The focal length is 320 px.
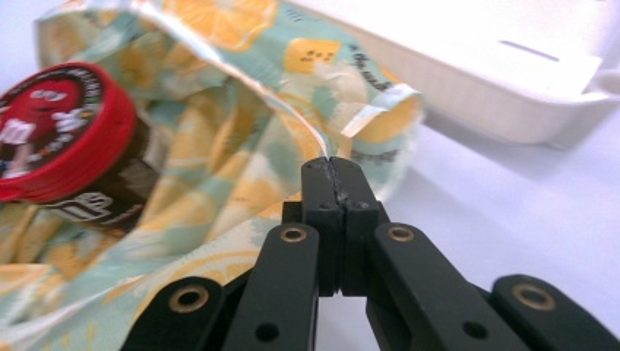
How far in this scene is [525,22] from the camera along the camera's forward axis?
8.19 inches

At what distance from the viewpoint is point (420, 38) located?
0.217m

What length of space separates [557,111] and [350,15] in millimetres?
160

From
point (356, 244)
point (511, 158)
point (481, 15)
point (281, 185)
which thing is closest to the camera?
point (356, 244)

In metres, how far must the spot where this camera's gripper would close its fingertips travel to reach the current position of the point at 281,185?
0.023

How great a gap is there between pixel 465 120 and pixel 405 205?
60 mm

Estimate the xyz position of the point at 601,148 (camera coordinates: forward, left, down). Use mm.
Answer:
(161, -149, -14)

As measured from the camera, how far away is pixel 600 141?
163 mm

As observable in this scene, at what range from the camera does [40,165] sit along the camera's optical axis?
0.114 meters

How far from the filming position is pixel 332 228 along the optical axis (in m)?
0.080

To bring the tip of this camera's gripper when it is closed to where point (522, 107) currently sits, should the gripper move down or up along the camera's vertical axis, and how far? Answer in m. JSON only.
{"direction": "up", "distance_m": 0.038}

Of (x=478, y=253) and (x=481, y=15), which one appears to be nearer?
(x=478, y=253)

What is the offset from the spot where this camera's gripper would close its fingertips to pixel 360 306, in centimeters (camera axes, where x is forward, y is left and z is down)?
(3.3, -1.4, 5.4)

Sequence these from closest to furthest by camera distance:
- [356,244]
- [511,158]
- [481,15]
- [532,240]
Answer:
[356,244], [532,240], [511,158], [481,15]

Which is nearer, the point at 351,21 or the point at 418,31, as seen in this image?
the point at 351,21

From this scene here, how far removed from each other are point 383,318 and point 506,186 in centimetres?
12.5

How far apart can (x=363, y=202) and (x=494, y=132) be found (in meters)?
0.125

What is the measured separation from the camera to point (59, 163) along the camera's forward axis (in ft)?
0.376

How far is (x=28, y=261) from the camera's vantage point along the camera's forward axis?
179 millimetres

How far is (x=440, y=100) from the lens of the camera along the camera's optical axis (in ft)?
0.585

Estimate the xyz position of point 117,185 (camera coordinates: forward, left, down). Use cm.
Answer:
(13.6, 8.3, 0.4)

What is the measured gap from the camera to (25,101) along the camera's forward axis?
133 millimetres

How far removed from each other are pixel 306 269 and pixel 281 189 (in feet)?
0.209

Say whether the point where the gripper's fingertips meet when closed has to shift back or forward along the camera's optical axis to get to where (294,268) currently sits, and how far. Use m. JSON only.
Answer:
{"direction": "back", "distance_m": 0.051}

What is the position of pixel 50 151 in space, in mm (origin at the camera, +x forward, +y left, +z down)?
(117, 96, -9)

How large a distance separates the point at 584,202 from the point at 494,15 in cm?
14.0

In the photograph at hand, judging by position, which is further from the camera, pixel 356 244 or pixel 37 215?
pixel 37 215
